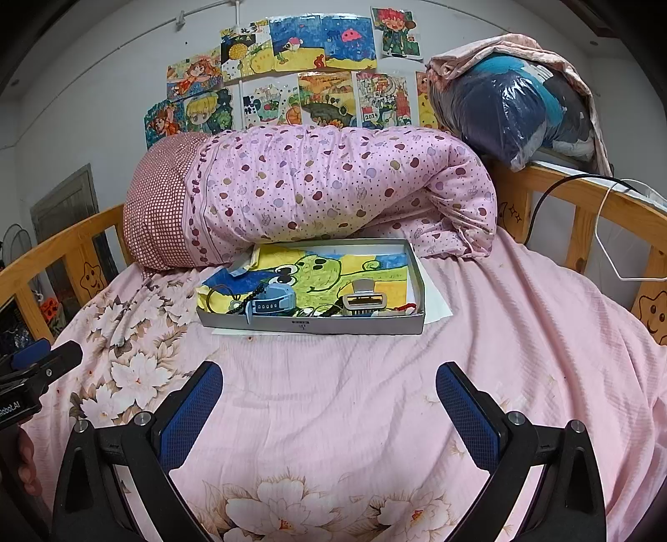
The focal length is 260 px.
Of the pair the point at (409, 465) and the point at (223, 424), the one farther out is the point at (223, 424).
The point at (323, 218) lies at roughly 487mm from the camera.
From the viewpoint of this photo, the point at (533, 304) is 296mm away.
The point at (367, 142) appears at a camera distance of 475mm.
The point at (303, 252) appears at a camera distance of 556mm.
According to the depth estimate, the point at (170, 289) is 504mm from the camera.
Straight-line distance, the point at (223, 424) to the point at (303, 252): 402mm.
